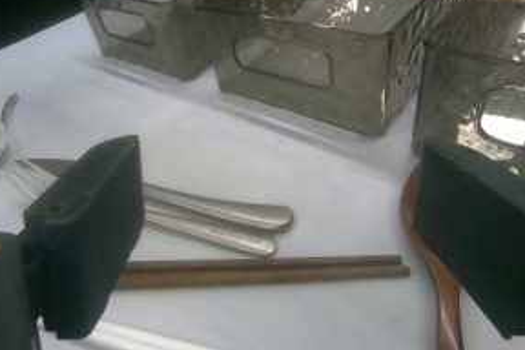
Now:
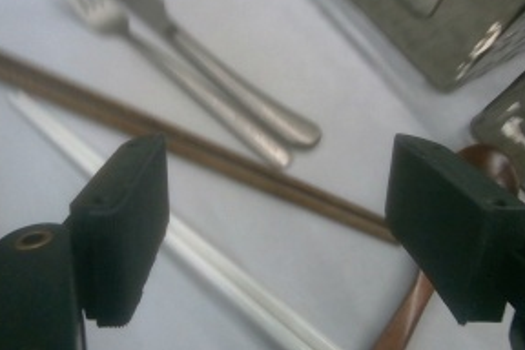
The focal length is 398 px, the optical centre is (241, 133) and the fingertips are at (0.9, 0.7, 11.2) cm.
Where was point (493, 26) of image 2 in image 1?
[378, 67]
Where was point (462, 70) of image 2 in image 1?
[382, 113]
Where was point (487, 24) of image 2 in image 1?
[373, 68]
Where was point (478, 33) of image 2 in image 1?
[372, 78]
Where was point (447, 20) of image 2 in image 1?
[344, 80]
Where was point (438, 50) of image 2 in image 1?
[356, 107]
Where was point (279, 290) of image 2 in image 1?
out of view
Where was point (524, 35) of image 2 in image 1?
[409, 69]
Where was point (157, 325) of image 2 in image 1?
out of view
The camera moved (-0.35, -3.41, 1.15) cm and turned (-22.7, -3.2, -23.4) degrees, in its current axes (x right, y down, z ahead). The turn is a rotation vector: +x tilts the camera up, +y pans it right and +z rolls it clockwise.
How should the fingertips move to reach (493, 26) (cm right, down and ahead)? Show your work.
Match in image 1: (378, 67)
Lens distortion: small
Without the rotation = (378, 67) rotated by (22.7, 3.2, 23.4) degrees = (475, -35)
Parallax in y = -35 - 26 = -61 px
Pixels from centre = -35 - 133 = -168 px
Depth = (focal length * move down - pixels from centre * move ahead) / parallax = (398 * (-3.41) - (-168) * 1.15) / (-61) = (-1357.18 - (-193.2)) / (-61) = -1163.98 / (-61) = 19.1 cm
Right of the camera = (x - centre x) * depth / focal length = (493 - 241) * 19.1 / 398 = 12.1 cm
Down from the camera = (y - centre y) * depth / focal length = (26 - 133) * 19.1 / 398 = -5.1 cm
Offset = (right, down, depth) - fingertips = (12.1, -5.1, 19.1) - (0.9, 0.7, 11.2) = (11.2, -5.8, 7.9) cm
Between the fingers? no
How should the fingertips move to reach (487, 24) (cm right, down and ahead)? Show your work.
Match in image 1: (373, 68)
Lens distortion: small
Without the rotation = (373, 68) rotated by (22.7, 3.2, 23.4) degrees = (469, -37)
Parallax in y = -37 - 24 = -61 px
Pixels from centre = -37 - 133 = -170 px
Depth = (focal length * move down - pixels from centre * move ahead) / parallax = (398 * (-3.41) - (-170) * 1.15) / (-61) = (-1357.18 - (-195.5)) / (-61) = -1161.68 / (-61) = 19.0 cm
Right of the camera ~ 11.9 cm
Down from the camera ~ -5.2 cm
Offset = (right, down, depth) - fingertips = (11.9, -5.2, 19.0) - (0.9, 0.7, 11.2) = (11.0, -5.9, 7.8) cm
Between the fingers? no
